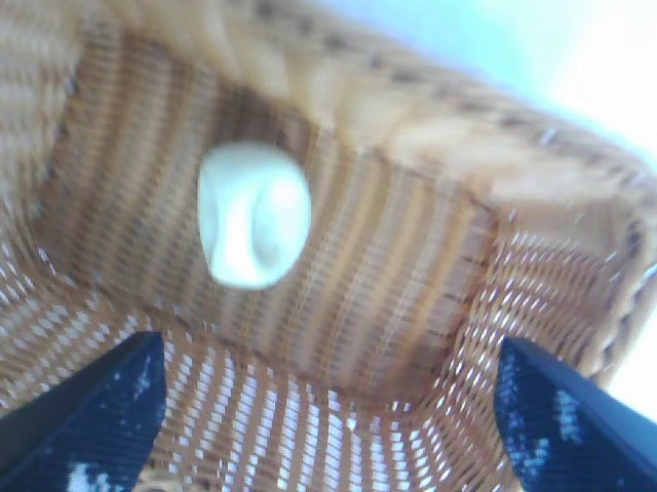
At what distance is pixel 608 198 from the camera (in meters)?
0.183

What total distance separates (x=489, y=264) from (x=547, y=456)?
0.168 meters

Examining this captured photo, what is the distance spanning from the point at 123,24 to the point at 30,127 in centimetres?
6.3

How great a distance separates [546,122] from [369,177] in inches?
3.86

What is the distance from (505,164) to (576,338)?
71 mm

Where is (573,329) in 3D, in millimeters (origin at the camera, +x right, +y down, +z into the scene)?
(95, 35, 198)

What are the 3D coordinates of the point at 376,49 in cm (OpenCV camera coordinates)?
(1.7, -6.0, 16.7)

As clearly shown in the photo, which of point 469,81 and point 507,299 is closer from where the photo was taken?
point 469,81

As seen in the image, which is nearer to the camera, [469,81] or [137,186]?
[469,81]

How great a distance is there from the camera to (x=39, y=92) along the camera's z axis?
0.236 meters

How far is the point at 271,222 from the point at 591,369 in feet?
0.440

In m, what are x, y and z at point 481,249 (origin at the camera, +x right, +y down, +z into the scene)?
(0.079, 0.006, 0.258)

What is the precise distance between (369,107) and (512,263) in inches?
4.10

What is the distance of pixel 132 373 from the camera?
10.2cm

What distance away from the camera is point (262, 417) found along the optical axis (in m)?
0.252

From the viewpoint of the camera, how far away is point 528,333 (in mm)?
222

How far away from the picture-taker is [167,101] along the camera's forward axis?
24.6cm

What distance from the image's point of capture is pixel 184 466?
21.5 cm

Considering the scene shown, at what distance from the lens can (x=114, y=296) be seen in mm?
269

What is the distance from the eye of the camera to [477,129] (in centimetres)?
17.9

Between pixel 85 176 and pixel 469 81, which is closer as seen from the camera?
pixel 469 81
